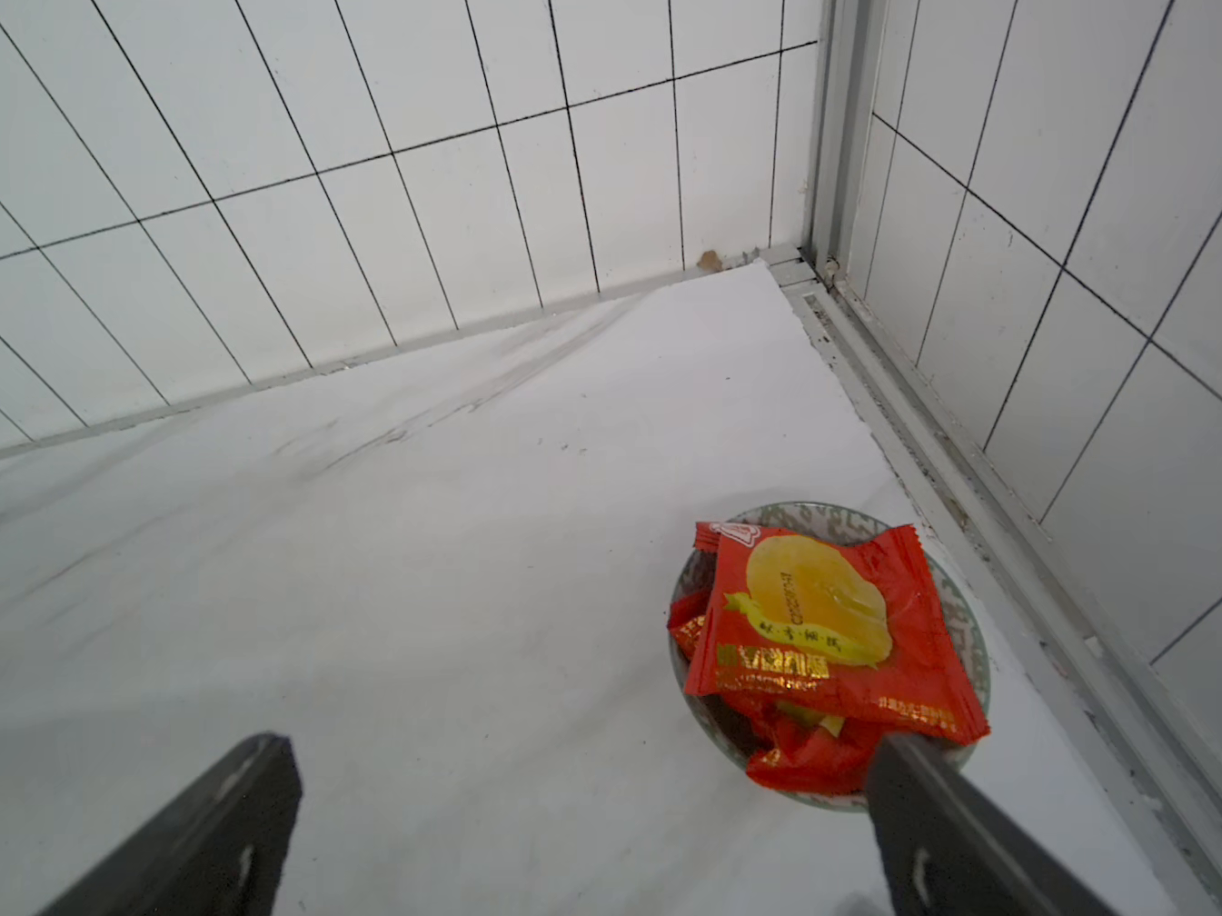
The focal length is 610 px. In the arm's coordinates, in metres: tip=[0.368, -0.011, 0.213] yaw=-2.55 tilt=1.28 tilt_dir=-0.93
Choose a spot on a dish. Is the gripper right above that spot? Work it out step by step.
Dish: at (801, 518)
Going straight down, the gripper lands: below the image
Gap right in the image ≈ 0.078 m
Gap up in the image ≈ 0.141 m
Image right, in the arm's axes = (cos(yaw), sin(yaw)) = (cos(-2.55), sin(-2.55)) = (-0.830, -0.558)
Image up, in the arm's axes = (-sin(yaw), cos(yaw)) = (0.558, -0.830)
Move = gap right × image right + gap up × image up = 0.078 × (-0.830, -0.558) + 0.141 × (0.558, -0.830) = (0.014, -0.161) m
Target = tip + move = (0.368, -0.011) + (0.014, -0.161) = (0.382, -0.172) m
Length of the move = √(0.014² + (-0.161)²) = 0.162 m
Lined up (within 0.02 m)? 0.162 ≥ 0.02, so no
